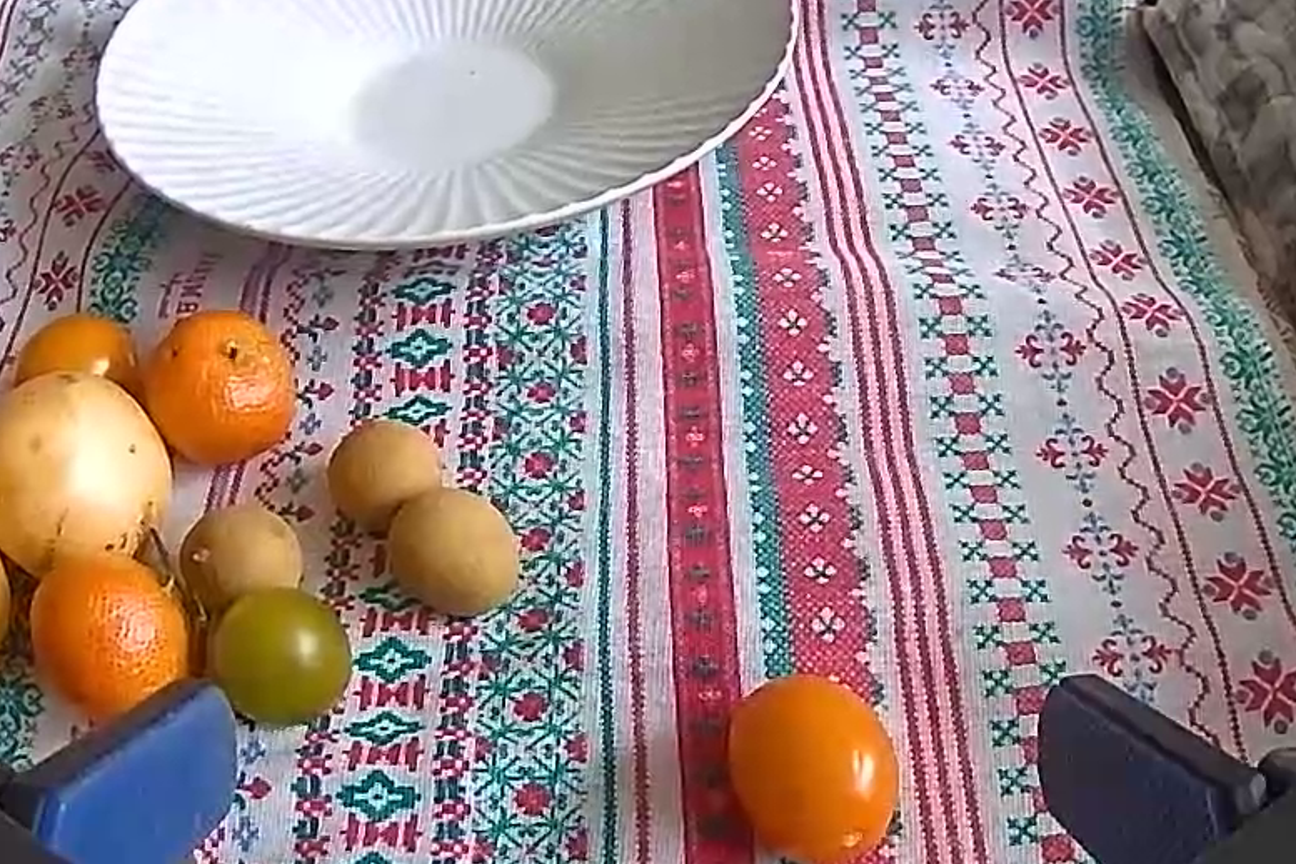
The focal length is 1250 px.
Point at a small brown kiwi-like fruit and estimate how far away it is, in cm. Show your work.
Pixel: (446, 542)
Opposite edges: (387, 552), (517, 552)
Size in pixels = 517 − 387 = 130 px
True size ≈ 2.8 cm
Distance = focal length × true size / size in pixels = 1250 × 2.8 / 130 = 26.9 cm
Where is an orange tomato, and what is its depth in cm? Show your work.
Pixel: (808, 744)
Opposite edges: (739, 805), (884, 732)
Size in pixels = √((884 − 739)² + (805 − 732)²) = 162 px
True size ≈ 3.0 cm
Distance = focal length × true size / size in pixels = 1250 × 3.0 / 162 = 23.1 cm
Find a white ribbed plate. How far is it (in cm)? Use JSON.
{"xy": [427, 52], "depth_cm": 39.9}
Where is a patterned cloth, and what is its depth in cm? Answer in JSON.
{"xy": [928, 399], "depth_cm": 30.0}
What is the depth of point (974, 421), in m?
0.297
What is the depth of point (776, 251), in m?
0.336
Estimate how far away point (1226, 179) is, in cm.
35.9
